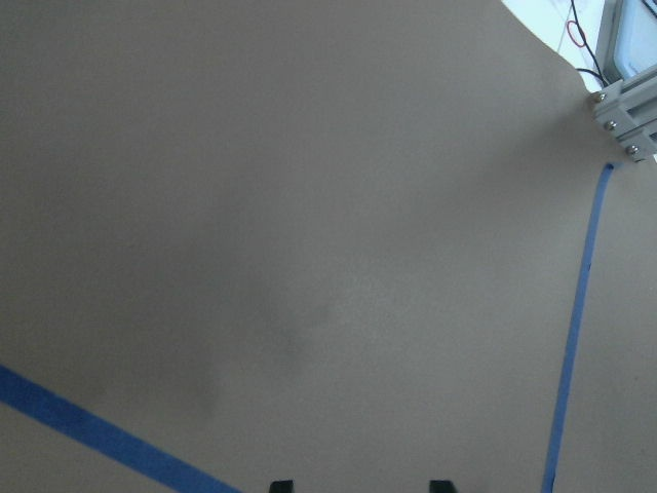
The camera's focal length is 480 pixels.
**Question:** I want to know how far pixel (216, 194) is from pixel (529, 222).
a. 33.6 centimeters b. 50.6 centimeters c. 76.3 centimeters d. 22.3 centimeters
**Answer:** d. 22.3 centimeters

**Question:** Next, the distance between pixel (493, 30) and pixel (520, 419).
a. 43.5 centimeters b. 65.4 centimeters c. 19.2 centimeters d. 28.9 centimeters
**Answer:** d. 28.9 centimeters

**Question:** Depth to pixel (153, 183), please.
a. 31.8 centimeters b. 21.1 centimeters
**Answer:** b. 21.1 centimeters

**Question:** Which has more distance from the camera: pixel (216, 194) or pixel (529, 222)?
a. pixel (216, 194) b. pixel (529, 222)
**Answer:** b. pixel (529, 222)

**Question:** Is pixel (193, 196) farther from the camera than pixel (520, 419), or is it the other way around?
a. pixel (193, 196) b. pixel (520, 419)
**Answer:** b. pixel (520, 419)

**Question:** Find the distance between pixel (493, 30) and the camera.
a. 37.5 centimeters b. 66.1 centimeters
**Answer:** a. 37.5 centimeters

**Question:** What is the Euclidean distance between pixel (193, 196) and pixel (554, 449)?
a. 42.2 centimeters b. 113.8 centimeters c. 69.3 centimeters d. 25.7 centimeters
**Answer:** d. 25.7 centimeters

